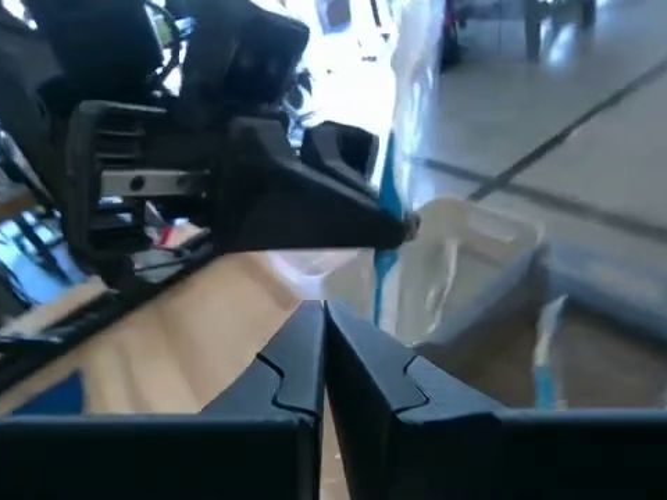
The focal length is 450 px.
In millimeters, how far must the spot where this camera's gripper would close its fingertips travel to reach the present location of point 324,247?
88

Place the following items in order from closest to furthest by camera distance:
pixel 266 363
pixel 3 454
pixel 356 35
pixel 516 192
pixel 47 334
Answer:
pixel 3 454
pixel 266 363
pixel 47 334
pixel 516 192
pixel 356 35

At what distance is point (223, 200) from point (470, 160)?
2.26 metres

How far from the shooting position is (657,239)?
5.179ft

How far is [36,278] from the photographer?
2521mm

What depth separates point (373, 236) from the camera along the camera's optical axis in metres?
0.19

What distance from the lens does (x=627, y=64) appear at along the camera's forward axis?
255.3 centimetres

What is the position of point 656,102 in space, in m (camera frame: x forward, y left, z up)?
(2.200, -1.469, 0.677)

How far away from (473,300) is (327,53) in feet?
15.30

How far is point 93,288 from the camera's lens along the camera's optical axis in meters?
0.73

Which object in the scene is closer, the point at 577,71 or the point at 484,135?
the point at 484,135

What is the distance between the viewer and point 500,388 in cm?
41.7

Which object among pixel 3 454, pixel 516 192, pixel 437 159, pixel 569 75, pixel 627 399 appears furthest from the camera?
pixel 569 75

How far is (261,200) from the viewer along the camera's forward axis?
0.20 metres

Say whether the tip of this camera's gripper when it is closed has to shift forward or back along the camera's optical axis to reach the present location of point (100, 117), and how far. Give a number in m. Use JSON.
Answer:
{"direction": "forward", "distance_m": 0.045}

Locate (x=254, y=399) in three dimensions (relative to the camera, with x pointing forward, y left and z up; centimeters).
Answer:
(6.0, 1.1, -2.0)

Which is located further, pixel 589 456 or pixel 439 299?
pixel 439 299

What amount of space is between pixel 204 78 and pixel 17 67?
193 millimetres

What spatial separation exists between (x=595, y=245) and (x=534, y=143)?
77.1 centimetres

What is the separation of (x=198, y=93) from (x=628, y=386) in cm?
39.6

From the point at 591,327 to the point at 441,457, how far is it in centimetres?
44.5

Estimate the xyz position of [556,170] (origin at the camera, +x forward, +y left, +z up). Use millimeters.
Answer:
(2026, -947, 343)

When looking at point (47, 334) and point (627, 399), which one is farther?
point (47, 334)

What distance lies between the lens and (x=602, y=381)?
1.298ft

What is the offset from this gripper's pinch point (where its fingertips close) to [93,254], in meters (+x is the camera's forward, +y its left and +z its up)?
(0.054, 0.090, 0.016)

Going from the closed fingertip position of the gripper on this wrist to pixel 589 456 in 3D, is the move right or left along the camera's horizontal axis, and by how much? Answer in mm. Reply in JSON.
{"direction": "right", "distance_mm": 21}

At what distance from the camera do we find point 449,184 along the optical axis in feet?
7.17
